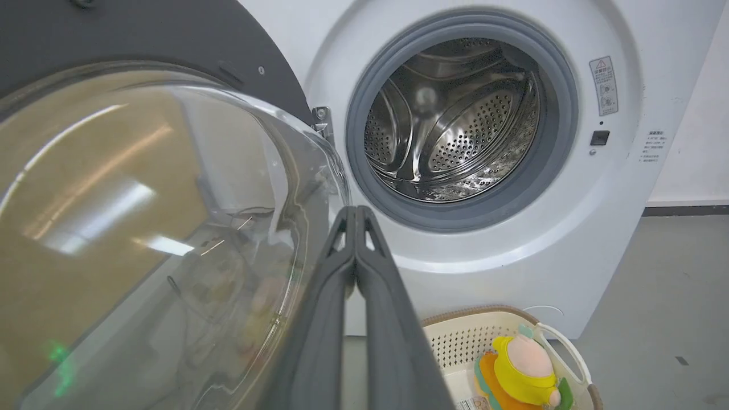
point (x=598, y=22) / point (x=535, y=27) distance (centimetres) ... 7.6
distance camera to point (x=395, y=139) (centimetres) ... 81.6
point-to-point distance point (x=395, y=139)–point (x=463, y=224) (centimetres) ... 39.9
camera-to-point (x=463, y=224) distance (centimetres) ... 49.2
